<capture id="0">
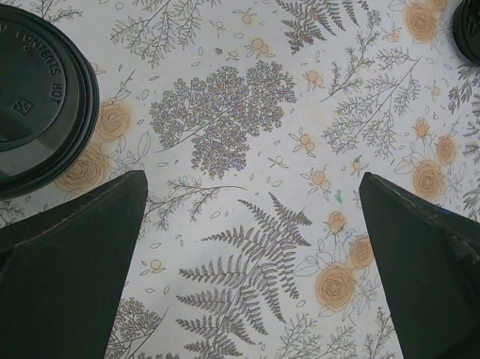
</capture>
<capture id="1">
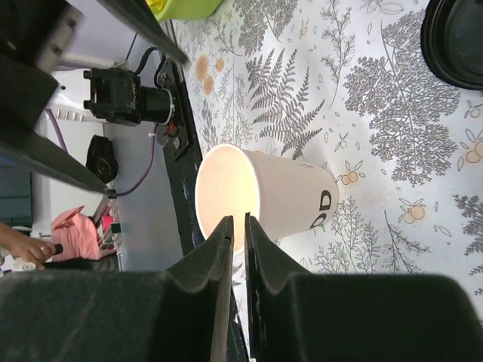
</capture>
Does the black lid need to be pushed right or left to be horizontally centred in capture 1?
left
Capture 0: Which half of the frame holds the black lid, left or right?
left
